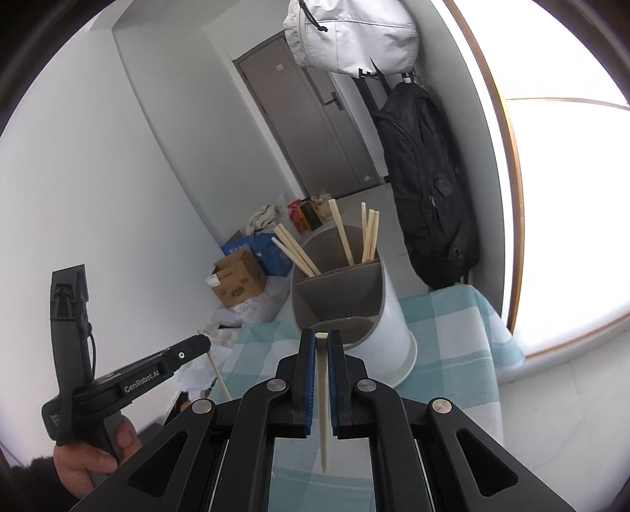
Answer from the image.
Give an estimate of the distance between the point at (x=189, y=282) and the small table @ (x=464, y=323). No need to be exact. 1.27 m
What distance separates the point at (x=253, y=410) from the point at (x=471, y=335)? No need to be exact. 0.29 m
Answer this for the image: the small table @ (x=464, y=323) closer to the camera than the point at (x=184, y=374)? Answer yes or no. Yes
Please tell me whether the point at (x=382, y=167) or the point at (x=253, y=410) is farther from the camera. The point at (x=382, y=167)
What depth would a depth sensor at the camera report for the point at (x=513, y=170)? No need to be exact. 0.21 m
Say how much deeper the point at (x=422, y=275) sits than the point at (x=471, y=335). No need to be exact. 0.29 m
